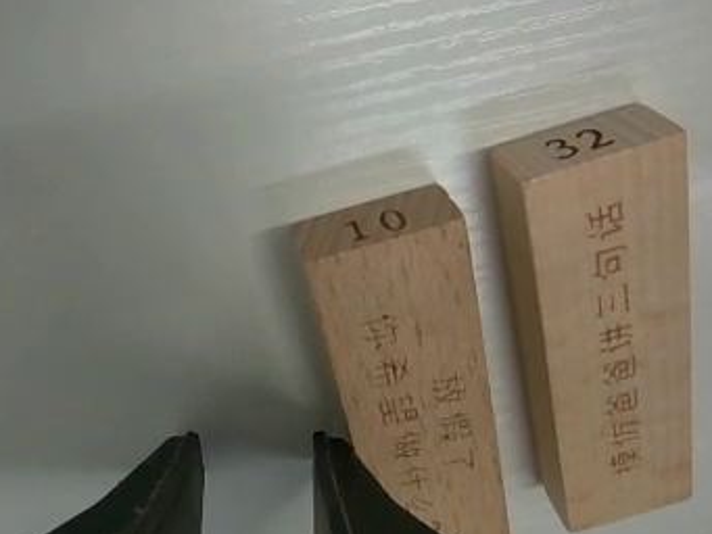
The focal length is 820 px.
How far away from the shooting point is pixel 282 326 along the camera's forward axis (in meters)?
0.136

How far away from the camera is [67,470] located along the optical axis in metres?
0.141

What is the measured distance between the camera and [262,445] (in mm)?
147

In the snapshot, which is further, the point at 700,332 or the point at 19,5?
the point at 700,332

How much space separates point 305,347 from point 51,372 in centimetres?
4.3

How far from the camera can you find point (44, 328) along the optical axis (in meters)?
0.128

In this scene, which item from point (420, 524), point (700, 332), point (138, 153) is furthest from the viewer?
point (700, 332)

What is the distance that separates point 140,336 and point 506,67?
0.230 feet

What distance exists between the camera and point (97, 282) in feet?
0.413

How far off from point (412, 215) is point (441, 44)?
0.080 feet

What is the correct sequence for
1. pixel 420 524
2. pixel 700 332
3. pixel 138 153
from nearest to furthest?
pixel 420 524 → pixel 138 153 → pixel 700 332

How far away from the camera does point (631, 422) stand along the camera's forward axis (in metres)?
0.143

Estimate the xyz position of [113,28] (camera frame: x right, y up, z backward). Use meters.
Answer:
(-0.032, 0.032, -0.110)

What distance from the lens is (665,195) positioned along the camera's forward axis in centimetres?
12.4

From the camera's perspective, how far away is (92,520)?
0.094 metres

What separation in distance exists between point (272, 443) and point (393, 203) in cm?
5.0

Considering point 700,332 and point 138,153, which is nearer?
point 138,153

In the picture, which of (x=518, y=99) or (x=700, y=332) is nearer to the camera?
(x=518, y=99)

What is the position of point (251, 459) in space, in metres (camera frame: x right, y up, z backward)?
(-0.019, -0.036, -0.148)

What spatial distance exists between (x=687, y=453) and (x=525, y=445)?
2.9 centimetres

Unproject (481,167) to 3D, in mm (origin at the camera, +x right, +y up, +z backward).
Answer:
(19, 15, -130)

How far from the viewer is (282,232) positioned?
0.128 m

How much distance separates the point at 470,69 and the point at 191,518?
83 mm
